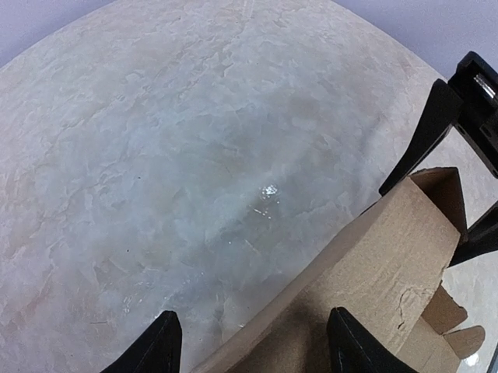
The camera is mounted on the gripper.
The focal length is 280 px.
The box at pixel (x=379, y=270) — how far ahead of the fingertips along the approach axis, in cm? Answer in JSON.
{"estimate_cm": 1.6}

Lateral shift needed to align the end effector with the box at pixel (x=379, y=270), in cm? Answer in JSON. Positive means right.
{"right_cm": 5.4}

